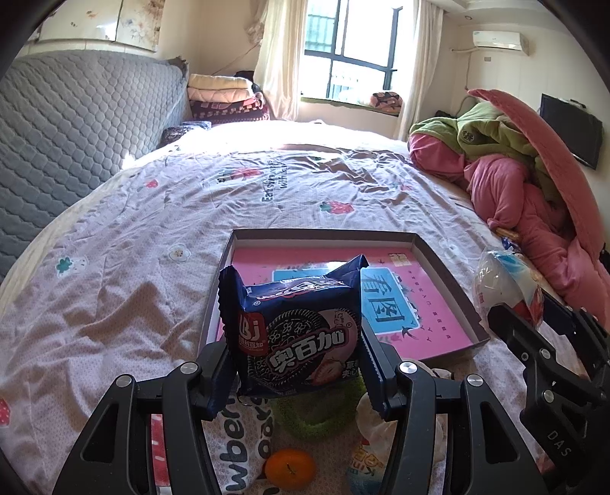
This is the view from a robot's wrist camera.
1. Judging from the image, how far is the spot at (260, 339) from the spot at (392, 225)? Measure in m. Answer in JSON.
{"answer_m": 0.433}
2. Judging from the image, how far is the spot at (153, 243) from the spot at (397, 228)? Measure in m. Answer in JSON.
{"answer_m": 0.449}
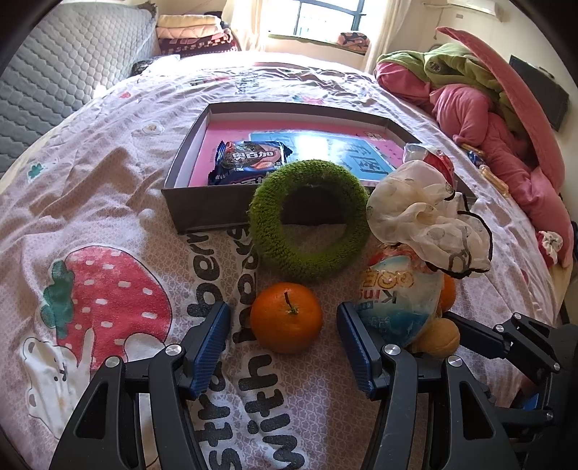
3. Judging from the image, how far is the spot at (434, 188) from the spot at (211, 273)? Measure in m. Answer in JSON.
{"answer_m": 0.145}
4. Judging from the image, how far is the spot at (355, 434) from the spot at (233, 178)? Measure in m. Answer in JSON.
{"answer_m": 0.185}
